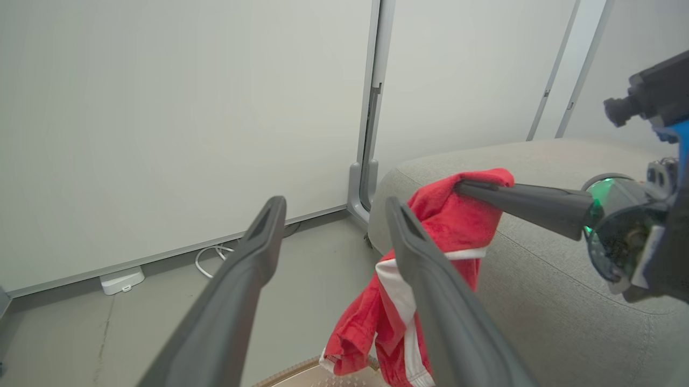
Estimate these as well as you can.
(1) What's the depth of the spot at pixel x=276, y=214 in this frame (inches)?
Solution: About 3.6 in.
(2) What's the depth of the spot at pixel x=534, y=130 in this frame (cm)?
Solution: 140.2 cm, roughly.
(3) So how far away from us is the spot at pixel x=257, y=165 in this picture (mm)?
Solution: About 725 mm from the camera.
